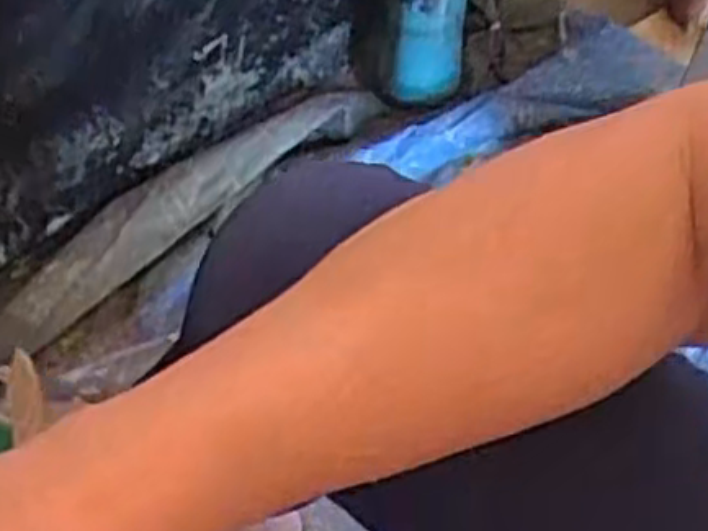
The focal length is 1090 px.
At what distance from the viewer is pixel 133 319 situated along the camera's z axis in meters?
0.862

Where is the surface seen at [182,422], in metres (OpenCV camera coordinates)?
(-0.045, 0.041, 0.284)

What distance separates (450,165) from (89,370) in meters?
0.339

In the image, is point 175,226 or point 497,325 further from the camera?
point 175,226

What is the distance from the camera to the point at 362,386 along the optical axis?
30.4cm

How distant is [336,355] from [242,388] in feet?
0.094

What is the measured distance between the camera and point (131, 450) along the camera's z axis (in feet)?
0.924

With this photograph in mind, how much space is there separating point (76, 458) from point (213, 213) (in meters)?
0.612

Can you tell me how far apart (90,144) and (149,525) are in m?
0.597

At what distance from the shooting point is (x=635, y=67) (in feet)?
3.208

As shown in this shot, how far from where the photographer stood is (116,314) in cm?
86.0

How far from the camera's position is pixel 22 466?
0.290 metres

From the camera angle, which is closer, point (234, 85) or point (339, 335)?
point (339, 335)

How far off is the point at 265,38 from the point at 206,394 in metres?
0.633

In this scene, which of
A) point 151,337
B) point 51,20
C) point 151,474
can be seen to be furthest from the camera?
point 151,337

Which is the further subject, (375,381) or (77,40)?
(77,40)

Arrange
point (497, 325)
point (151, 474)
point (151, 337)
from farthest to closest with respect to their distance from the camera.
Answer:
point (151, 337) > point (497, 325) > point (151, 474)

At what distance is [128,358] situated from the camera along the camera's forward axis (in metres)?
0.847

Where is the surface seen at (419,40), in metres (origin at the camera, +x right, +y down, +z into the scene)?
(0.054, -0.185, 0.908)

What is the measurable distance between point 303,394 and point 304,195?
0.134 meters

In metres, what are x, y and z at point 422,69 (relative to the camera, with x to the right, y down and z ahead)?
(0.059, -0.167, 0.946)

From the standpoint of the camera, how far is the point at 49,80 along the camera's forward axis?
30.16 inches

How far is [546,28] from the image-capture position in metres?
1.002
